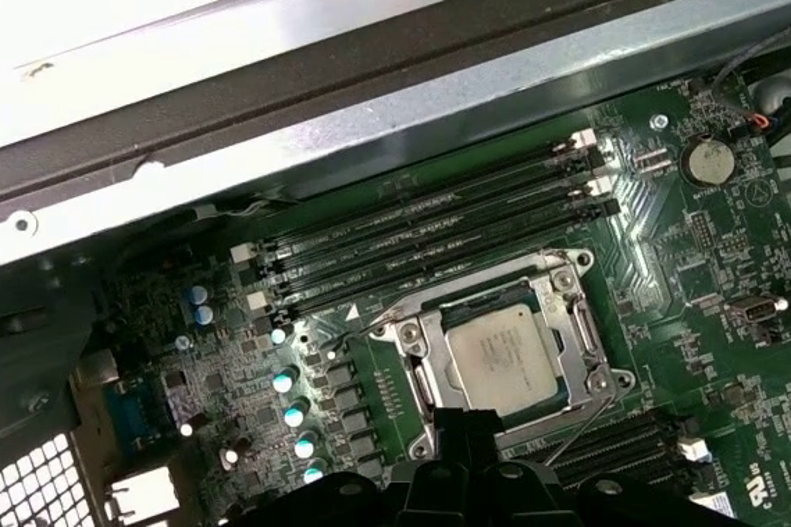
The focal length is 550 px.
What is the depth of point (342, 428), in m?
0.236
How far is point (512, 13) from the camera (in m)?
0.092
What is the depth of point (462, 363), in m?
0.231
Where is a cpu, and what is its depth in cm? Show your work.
Location: (506, 358)
Endpoints: (487, 315), (524, 408)
Span in pixels = sqrt((524 - 487)^2 + (408 - 315)^2) = 100 px
Actual span ≈ 4.2 cm
Depth = focal length * actual span / span in pixels = 550 * 4.2 / 100 = 23.1 cm
